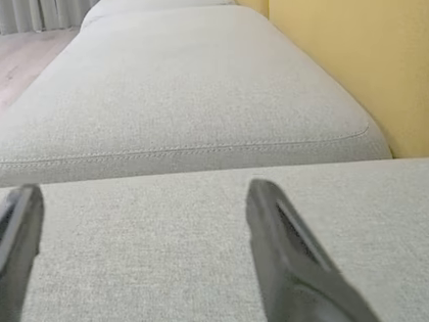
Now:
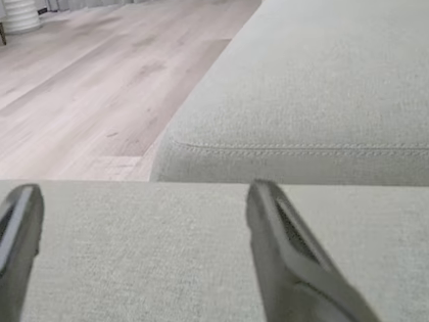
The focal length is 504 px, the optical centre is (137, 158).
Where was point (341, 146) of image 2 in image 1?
[111, 153]
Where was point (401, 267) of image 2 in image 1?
[111, 220]
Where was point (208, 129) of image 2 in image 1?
[8, 147]
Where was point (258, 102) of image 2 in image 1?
[50, 123]
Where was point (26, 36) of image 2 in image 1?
out of view
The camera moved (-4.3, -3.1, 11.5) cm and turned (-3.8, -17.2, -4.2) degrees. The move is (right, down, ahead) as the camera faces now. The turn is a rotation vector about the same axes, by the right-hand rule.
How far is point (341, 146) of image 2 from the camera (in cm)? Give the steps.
In image 1: (111, 153)
Lens distortion: small
Corrected for the turn = (111, 153) rotated by (3.8, 17.2, 4.2) degrees = (267, 122)
Disparity in x = 267 - 341 = -74 px
Pixels from centre = 267 - 137 = 130 px
Depth = (focal length · move right - pixels from centre · move ahead) / disparity = (504 · (-4.3) - 130 · 11.5) / (-74) = (-2167.2 - 1495) / (-74) = -3662.2 / (-74) = 49.5 cm
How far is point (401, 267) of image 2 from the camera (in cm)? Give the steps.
In image 1: (111, 220)
Lens distortion: small
Corrected for the turn = (111, 220) rotated by (3.8, 17.2, 4.2) degrees = (261, 191)
Disparity in x = 261 - 401 = -140 px
Pixels from centre = 261 - 137 = 124 px
Depth = (focal length · move right - pixels from centre · move ahead) / disparity = (504 · (-4.3) - 124 · 11.5) / (-140) = (-2167.2 - 1426) / (-140) = -3593.2 / (-140) = 25.7 cm
